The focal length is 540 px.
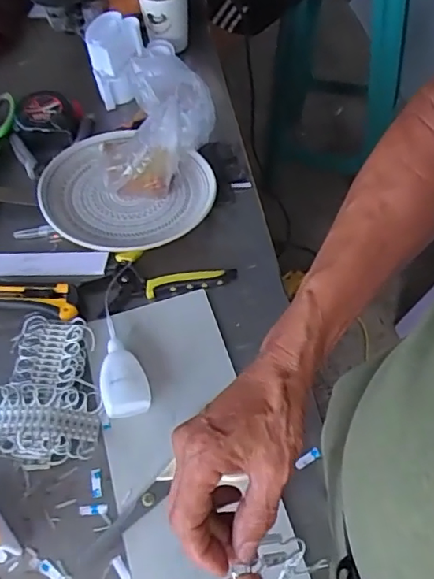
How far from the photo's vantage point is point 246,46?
1.299 metres

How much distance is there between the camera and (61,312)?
0.582 meters

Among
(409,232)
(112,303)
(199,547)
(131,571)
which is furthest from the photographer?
(112,303)

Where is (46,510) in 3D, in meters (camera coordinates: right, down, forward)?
(-0.152, 0.196, 0.484)

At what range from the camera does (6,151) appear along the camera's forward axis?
0.757 metres

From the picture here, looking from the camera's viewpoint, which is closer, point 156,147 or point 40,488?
point 40,488

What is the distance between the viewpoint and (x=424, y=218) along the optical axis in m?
0.388

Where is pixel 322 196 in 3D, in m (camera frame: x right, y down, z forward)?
(0.305, -0.268, 1.561)

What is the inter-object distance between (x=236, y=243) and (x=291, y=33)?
1.078 meters

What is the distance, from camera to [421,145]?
37.9 centimetres

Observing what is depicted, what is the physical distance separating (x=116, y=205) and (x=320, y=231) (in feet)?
3.274

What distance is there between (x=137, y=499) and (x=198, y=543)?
0.162 meters

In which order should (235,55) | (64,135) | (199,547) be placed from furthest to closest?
(235,55), (64,135), (199,547)

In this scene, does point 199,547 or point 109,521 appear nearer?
point 199,547

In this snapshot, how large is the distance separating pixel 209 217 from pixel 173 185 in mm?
63

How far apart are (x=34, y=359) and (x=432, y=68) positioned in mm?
1634

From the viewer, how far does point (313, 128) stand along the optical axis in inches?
75.87

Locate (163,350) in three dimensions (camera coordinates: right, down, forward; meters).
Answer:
(-0.054, 0.062, 0.554)

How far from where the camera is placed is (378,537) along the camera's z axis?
0.887 feet

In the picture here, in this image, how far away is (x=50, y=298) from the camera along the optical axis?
59.6cm

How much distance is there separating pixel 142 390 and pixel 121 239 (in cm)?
19.4

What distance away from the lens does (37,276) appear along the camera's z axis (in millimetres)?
634

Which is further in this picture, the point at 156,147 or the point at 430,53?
the point at 430,53
